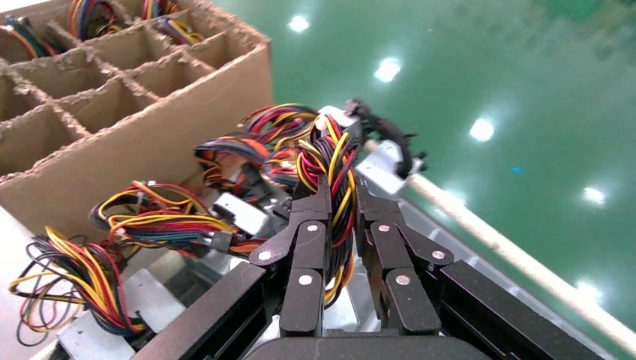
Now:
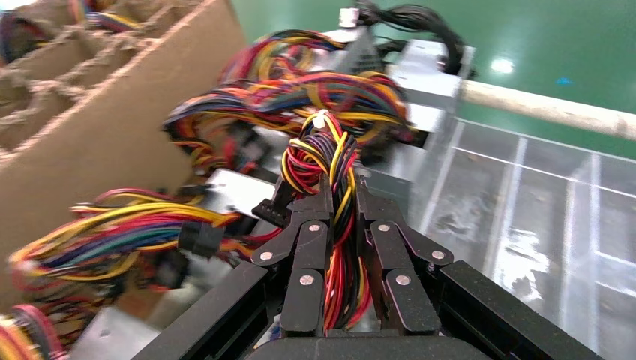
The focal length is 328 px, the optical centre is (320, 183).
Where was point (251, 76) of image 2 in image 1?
[268, 126]
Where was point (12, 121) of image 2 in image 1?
[84, 96]
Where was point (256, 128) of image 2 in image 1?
[263, 176]
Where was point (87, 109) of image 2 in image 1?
[147, 116]
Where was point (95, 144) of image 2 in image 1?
[144, 140]
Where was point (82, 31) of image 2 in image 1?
[147, 28]
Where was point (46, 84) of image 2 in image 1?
[113, 70]
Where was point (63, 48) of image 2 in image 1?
[129, 37]
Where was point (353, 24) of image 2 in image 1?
[351, 113]
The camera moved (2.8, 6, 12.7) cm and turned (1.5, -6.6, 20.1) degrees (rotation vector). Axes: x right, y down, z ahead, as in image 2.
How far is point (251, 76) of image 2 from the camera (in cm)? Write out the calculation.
Same point in image 1: (268, 126)
Lens distortion: small
With the camera's turn undone = (268, 126) rotated by (-1.5, 6.6, -20.1) degrees = (291, 150)
Shift in y = 150 - 76 = 74 px
Pixels from centre = 150 - 183 = -33 px
Depth = (focal length · move down - pixels from centre · move ahead) / shift = (328 · 6 - (-33) · 12.7) / 74 = (1968 - (-419.1)) / 74 = 2387.1 / 74 = 32.3 cm
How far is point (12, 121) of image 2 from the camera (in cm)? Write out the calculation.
Same point in image 1: (84, 96)
Lens distortion: small
With the camera's turn undone = (84, 96) rotated by (-1.5, 6.6, -20.1) degrees = (125, 184)
Shift in x = 125 - 12 = 113 px
Pixels from centre = 125 - 320 = -195 px
Depth = (focal length · move right - pixels from centre · move ahead) / shift = (328 · 2.8 - (-195) · 12.7) / 113 = (918.4 - (-2476.5)) / 113 = 3394.9 / 113 = 30.0 cm
